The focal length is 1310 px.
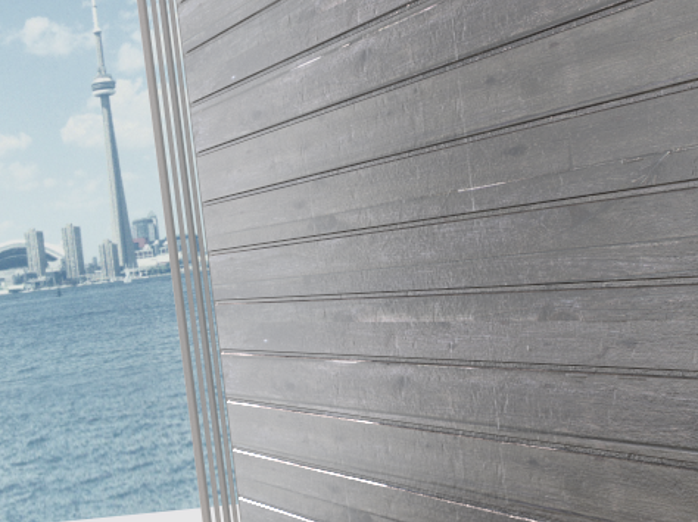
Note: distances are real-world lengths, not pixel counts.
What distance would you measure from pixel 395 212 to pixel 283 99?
51 centimetres

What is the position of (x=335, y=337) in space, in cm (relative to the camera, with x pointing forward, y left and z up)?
(272, 3, -16)

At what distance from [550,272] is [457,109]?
351mm

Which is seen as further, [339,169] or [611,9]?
[339,169]

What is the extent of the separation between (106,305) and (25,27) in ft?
24.0

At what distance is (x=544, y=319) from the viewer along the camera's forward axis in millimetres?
2056

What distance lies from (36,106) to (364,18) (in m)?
31.6

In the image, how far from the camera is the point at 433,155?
230 cm

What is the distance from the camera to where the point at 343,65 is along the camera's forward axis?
8.39 feet

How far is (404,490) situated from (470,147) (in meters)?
0.73

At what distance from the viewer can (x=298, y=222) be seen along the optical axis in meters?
2.82

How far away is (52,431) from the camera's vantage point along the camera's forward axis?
108 feet

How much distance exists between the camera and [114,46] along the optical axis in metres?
32.8

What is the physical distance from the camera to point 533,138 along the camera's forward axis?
6.66ft

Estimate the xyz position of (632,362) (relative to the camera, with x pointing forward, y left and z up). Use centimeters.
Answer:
(188, -40, -15)

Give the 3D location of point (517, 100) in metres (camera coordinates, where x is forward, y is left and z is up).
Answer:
(2.06, -0.26, 0.25)

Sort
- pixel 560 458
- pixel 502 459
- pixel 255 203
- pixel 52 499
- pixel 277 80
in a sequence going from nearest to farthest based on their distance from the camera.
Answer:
pixel 560 458, pixel 502 459, pixel 277 80, pixel 255 203, pixel 52 499

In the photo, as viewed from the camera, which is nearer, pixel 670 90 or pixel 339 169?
pixel 670 90

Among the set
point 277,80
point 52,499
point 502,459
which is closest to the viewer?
point 502,459

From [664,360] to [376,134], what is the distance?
0.85m

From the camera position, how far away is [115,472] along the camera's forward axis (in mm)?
32963

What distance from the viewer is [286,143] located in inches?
111

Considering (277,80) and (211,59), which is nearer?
(277,80)
